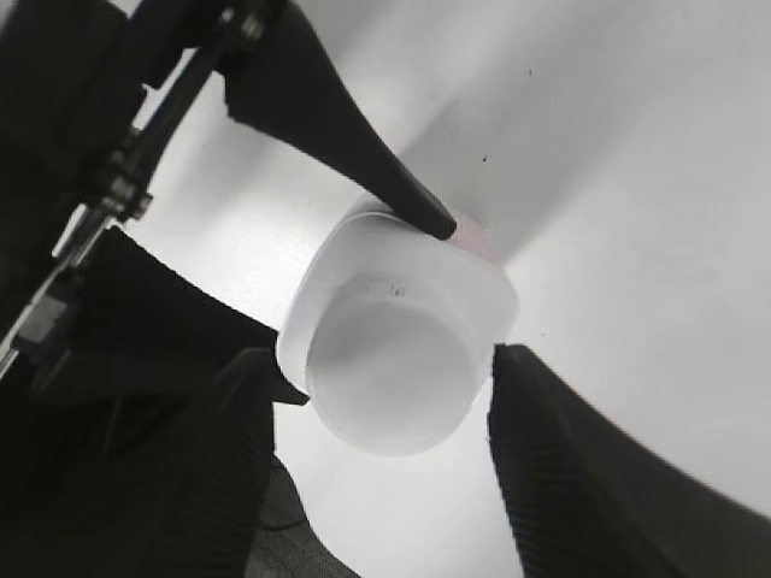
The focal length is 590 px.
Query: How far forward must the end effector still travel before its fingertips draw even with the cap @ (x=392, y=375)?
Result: ~0.01 m
